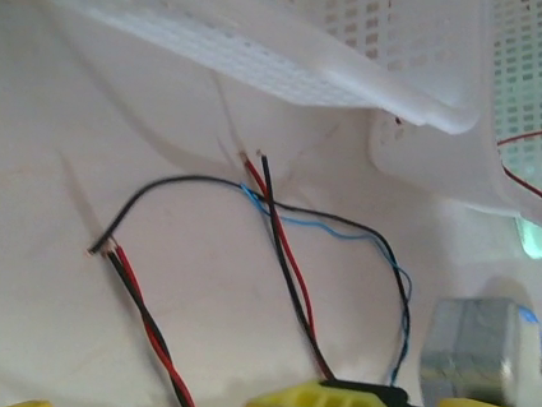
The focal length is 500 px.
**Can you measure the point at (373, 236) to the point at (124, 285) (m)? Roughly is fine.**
Approximately 0.21 metres

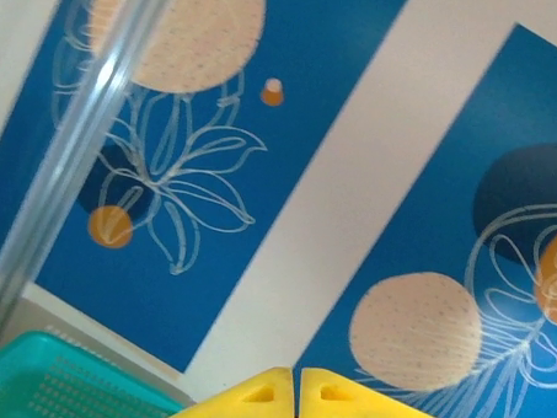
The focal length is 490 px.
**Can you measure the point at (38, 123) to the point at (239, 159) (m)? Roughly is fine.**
Approximately 0.24 metres

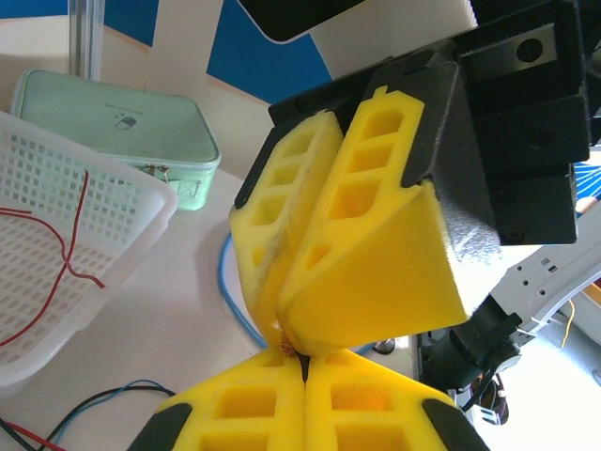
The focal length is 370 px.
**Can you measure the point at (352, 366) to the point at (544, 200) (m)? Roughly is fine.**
Approximately 0.08 metres

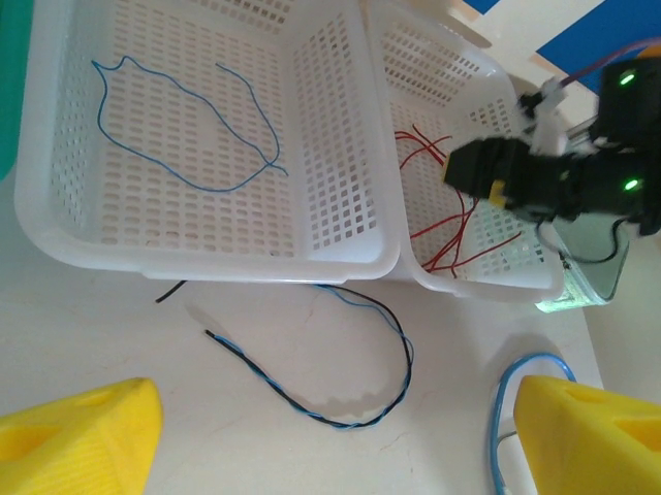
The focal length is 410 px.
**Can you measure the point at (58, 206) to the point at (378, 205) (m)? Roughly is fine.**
Approximately 0.24 metres

